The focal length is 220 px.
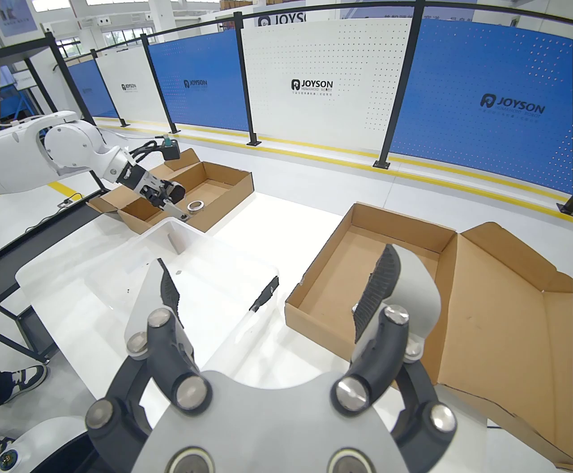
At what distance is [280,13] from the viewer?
5.179 ft

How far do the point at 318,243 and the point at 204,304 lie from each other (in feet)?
0.909

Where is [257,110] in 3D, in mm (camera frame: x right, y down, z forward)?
(-201, -1281, 2138)

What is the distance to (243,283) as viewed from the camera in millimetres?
437

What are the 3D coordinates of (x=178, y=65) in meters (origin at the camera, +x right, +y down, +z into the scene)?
(-1.044, -1.843, 2.187)

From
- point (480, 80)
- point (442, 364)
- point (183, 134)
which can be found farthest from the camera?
point (183, 134)

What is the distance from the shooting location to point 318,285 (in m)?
0.418

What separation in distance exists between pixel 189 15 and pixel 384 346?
4.344 metres

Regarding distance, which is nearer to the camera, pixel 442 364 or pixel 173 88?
pixel 442 364

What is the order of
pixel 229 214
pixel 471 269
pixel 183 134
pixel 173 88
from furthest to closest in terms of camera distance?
pixel 183 134 > pixel 173 88 > pixel 229 214 > pixel 471 269

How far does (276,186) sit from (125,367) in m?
1.759

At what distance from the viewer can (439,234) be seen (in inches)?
16.93

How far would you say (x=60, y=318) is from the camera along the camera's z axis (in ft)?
1.326

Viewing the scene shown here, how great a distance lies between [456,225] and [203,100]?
8.683 ft

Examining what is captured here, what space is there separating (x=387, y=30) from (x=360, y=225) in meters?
1.719

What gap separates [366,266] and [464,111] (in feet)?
5.742

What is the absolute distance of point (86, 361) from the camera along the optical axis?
0.345 meters

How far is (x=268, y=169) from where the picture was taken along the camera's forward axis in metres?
1.994

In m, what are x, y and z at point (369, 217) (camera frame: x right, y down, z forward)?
(0.214, -0.044, 0.495)

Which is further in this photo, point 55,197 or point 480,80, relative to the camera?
point 55,197

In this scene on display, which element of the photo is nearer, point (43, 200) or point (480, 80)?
point (480, 80)

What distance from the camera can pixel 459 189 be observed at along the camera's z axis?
160.5 cm

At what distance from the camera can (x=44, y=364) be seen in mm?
861
